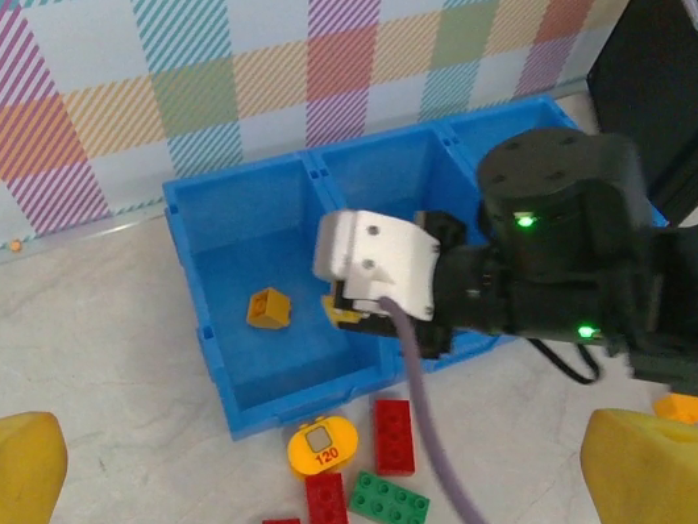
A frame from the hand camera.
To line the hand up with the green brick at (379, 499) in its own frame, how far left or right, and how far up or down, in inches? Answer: 2.1 in to the right and 12.4 in down.
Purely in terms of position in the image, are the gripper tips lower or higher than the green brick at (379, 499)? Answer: Higher.
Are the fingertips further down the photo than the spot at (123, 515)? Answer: No.
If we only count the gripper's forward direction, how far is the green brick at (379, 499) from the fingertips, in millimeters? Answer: 229 mm.
